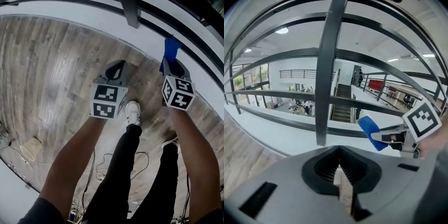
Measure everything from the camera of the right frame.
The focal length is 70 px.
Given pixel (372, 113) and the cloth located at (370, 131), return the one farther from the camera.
Pixel (372, 113), by depth.
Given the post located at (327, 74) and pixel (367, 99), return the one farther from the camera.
Pixel (367, 99), by depth.
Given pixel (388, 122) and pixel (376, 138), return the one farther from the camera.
Pixel (388, 122), by depth.
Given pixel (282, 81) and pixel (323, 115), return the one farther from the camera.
Pixel (282, 81), by depth.
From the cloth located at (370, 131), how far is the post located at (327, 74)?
approx 25.5 centimetres
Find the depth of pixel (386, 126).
I'd estimate 117.4 centimetres.
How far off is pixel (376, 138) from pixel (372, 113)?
I get 193.1 centimetres.
